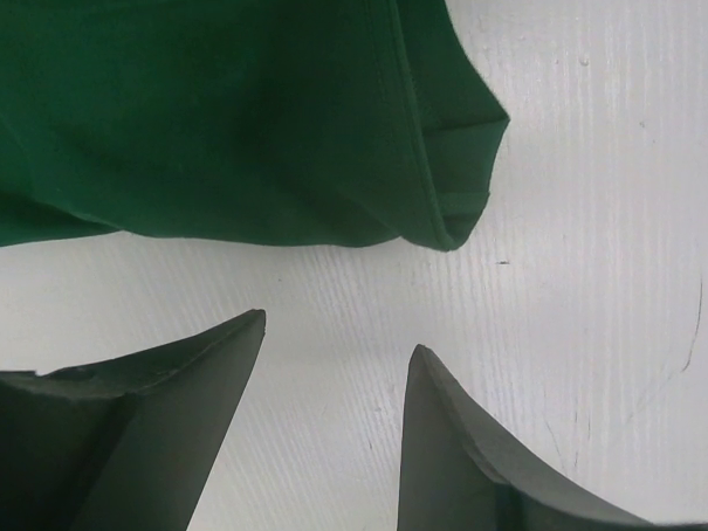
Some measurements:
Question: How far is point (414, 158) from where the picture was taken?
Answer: 0.163 meters

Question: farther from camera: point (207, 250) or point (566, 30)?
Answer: point (207, 250)

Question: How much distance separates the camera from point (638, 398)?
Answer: 0.227 meters

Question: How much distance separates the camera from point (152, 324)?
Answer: 0.203 meters

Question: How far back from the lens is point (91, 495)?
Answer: 0.061 meters

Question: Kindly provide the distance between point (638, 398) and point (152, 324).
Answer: 0.238 meters

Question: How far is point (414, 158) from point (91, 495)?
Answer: 0.136 meters

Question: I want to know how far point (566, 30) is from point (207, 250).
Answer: 0.161 meters

